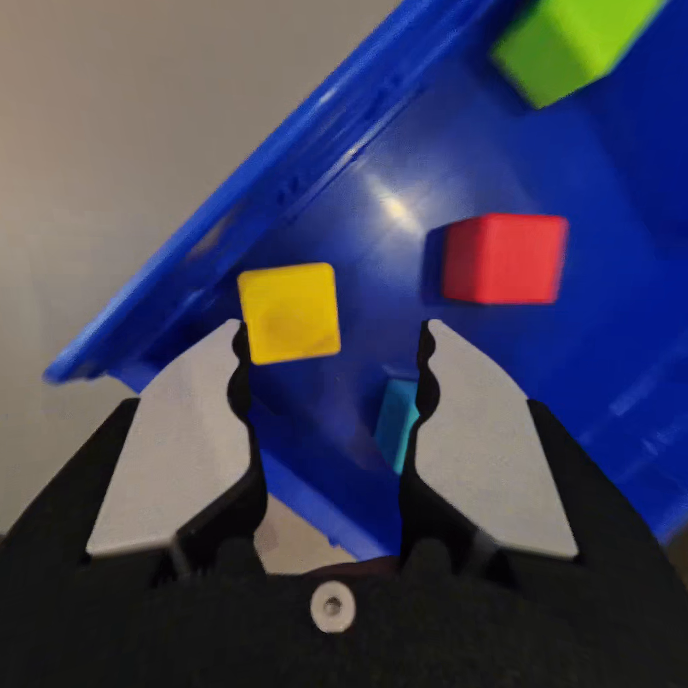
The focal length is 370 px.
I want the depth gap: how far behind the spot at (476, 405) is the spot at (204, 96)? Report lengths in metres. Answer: Around 0.087 m
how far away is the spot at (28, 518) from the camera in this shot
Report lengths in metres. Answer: Around 0.062 m
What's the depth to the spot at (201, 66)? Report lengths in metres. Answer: Around 0.173 m
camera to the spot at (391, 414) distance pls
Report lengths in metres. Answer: Around 0.210 m
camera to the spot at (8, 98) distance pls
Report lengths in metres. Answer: Around 0.162 m
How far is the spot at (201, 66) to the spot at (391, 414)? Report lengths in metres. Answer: Around 0.196 m
